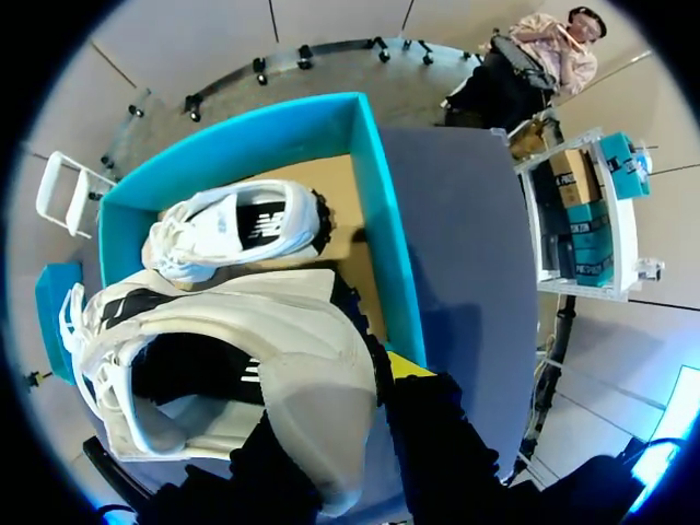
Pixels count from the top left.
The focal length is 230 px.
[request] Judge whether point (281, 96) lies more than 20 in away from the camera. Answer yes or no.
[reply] yes
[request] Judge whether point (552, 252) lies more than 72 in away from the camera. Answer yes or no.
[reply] no
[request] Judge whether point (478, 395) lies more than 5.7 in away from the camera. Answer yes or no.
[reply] yes
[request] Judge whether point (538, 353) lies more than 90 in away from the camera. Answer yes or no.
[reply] no
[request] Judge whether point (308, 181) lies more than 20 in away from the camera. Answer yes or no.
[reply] no
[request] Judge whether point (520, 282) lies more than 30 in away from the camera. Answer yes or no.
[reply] no
